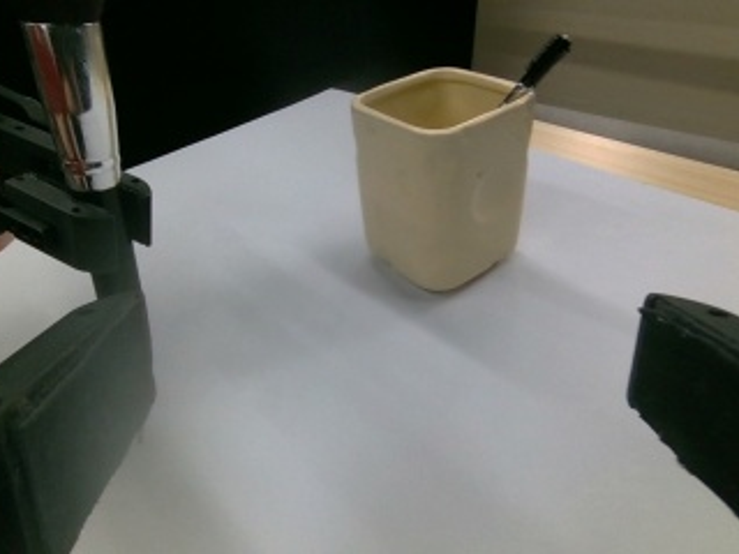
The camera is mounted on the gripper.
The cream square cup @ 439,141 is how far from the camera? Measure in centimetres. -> 24.2
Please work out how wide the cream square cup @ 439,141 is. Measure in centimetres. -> 9.5
